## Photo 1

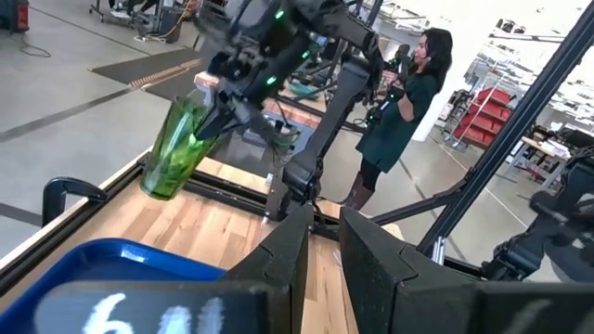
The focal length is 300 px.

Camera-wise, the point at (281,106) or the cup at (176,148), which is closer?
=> cup at (176,148)
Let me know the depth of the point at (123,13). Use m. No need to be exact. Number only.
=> 5.1
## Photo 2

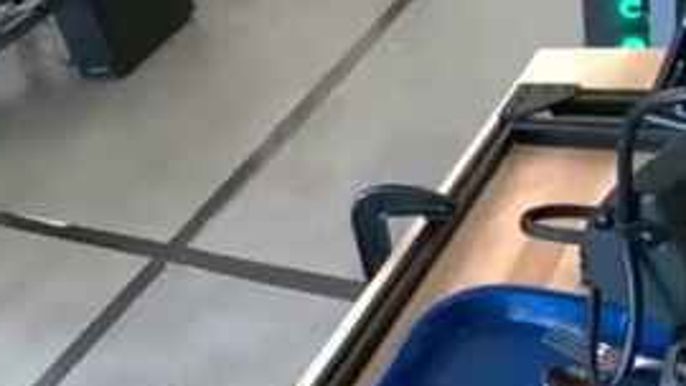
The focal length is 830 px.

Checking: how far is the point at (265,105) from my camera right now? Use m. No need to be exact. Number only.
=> 3.1
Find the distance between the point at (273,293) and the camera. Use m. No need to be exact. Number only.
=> 2.2
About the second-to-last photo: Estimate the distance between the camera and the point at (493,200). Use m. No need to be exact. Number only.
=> 4.4
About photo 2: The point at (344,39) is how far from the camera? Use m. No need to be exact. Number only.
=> 3.4
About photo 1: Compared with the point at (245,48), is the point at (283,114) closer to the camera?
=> no
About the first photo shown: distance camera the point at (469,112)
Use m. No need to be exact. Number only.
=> 5.2
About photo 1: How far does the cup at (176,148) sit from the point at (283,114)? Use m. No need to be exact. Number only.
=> 1.3
